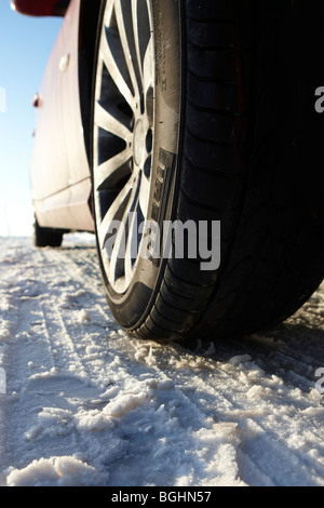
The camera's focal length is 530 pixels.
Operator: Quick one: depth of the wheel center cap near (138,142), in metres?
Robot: 0.813
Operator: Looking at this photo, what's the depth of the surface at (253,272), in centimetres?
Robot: 65.4
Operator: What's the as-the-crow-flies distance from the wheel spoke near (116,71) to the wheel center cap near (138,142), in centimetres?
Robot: 13.9
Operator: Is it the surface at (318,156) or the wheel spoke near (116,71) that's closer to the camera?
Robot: surface at (318,156)
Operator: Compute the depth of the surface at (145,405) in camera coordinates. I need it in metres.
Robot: 0.621
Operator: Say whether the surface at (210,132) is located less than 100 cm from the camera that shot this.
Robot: yes
